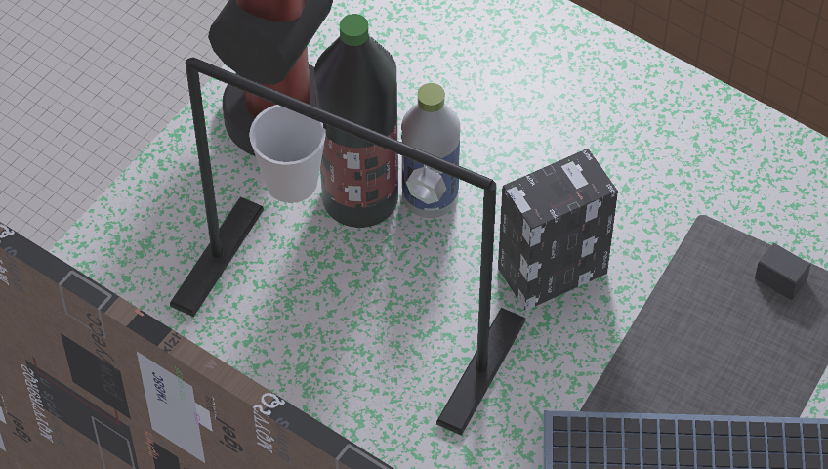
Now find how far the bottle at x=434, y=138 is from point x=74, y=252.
Straight line: 1.4 ft.

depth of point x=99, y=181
That's 11.1 ft.

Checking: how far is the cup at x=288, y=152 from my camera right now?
The cup at x=288, y=152 sits about 7.5 ft away.

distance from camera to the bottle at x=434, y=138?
The bottle at x=434, y=138 sits about 8.1 ft away.

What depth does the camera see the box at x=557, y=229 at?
Somewhere near 7.9 ft.

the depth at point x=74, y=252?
Point x=74, y=252 sits about 8.4 ft away.

